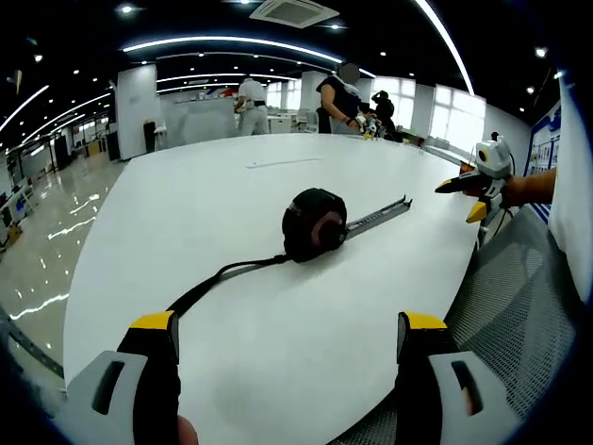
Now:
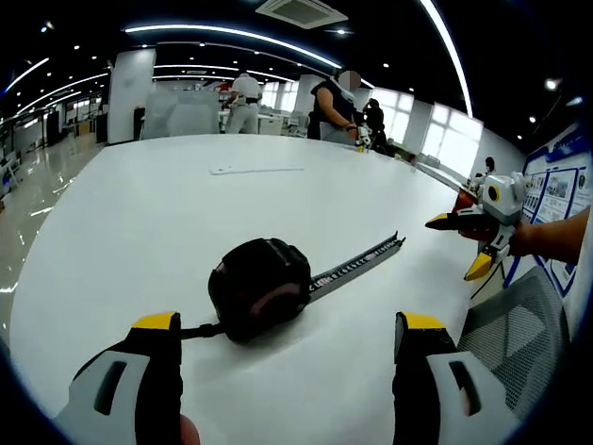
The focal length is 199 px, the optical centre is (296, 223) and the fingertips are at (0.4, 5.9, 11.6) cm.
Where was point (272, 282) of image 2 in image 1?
[326, 209]
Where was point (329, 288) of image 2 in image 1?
[358, 231]
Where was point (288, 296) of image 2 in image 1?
[334, 224]
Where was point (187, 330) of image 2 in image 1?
[262, 261]
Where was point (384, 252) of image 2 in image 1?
[396, 209]
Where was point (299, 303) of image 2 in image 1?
[341, 233]
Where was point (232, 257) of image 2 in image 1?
[298, 199]
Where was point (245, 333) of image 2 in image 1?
[307, 253]
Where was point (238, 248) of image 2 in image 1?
[300, 194]
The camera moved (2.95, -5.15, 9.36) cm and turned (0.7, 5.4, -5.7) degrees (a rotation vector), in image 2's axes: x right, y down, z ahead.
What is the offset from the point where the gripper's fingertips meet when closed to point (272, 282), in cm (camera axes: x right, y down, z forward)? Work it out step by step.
Match in image 1: (326, 209)
Lens distortion: small
Without the rotation = (326, 209) rotated by (-0.7, -5.4, 5.7) degrees = (308, 214)
Disparity in y = 214 - 282 = -68 px
Pixels from centre = 214 - 223 = -9 px
Depth = (focal length * move down - pixels from centre * move ahead) / disparity = (199 * (-5.15) - (-9) * 9.36) / (-68) = (-1024.85 - (-84.24)) / (-68) = -940.61 / (-68) = 13.8 cm
Right of the camera ~ -1.7 cm
Down from the camera ~ 4.3 cm
From the fingertips = (right, down, depth) - fingertips = (-1.7, 4.3, 13.8) - (0.4, 5.9, 11.6) = (-2.1, -1.6, 2.2) cm
If I closed now, would that point be between the fingertips? no
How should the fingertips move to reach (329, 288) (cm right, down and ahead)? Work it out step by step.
Match in image 1: (358, 231)
Lens distortion: small
Without the rotation = (358, 231) rotated by (-0.7, -5.4, 5.7) degrees = (337, 238)
Disparity in y = 238 - 288 = -50 px
Pixels from centre = 238 - 223 = 15 px
Depth = (focal length * move down - pixels from centre * move ahead) / disparity = (199 * (-5.15) - 15 * 9.36) / (-50) = (-1024.85 - 140.4) / (-50) = -1165.25 / (-50) = 23.3 cm
Right of the camera ~ 4.0 cm
Down from the camera ~ 7.9 cm
From the fingertips = (right, down, depth) - fingertips = (4.0, 7.9, 23.3) - (0.4, 5.9, 11.6) = (3.6, 2.0, 11.7) cm
If I closed now, would that point be between the fingertips? no
